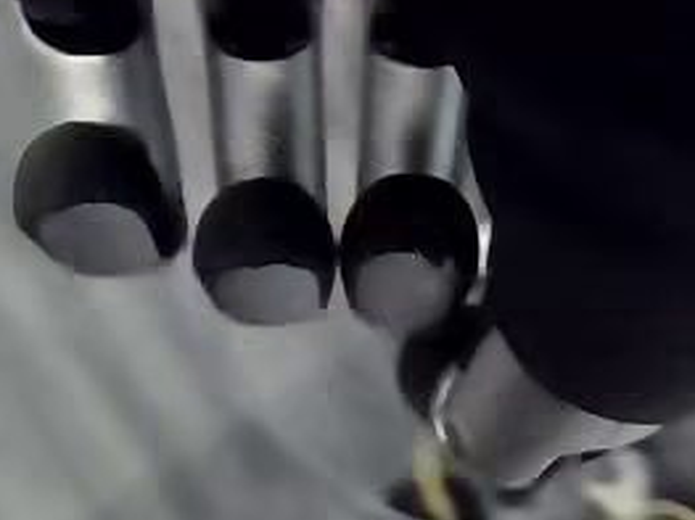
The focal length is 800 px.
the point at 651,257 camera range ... 80 millimeters
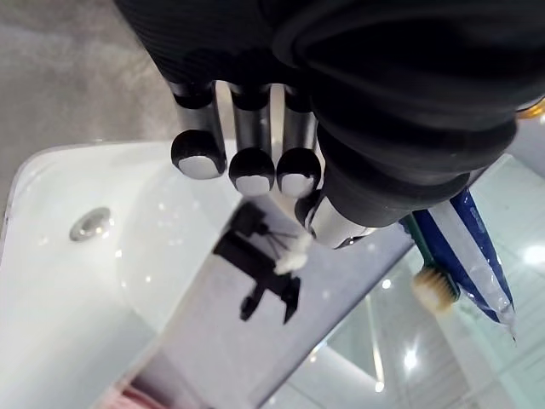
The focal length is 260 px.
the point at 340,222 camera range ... 96 millimeters
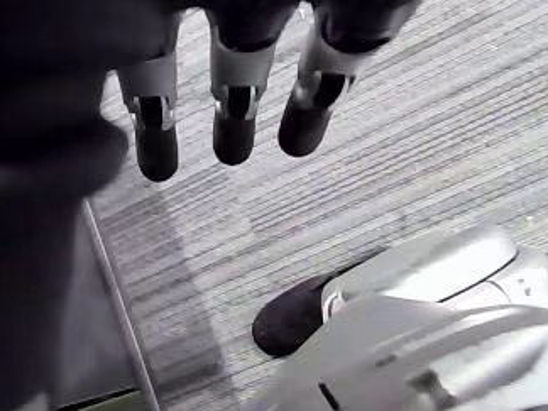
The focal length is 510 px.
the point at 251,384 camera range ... 668 millimeters
